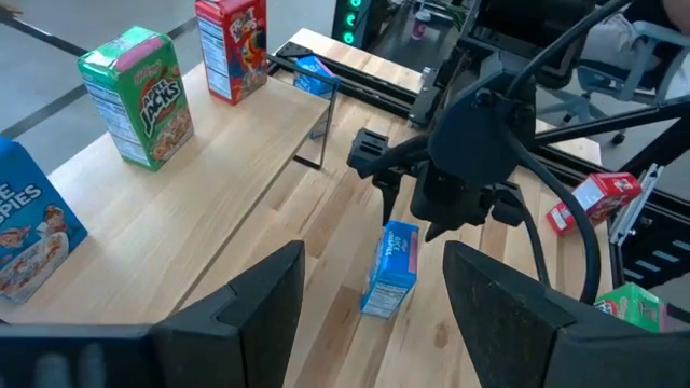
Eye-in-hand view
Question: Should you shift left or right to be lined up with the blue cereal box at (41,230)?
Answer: left

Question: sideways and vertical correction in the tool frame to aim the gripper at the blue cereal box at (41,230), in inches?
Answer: 9.9 in left and 2.4 in down

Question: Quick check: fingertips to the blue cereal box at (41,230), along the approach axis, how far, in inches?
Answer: ~5.9 in

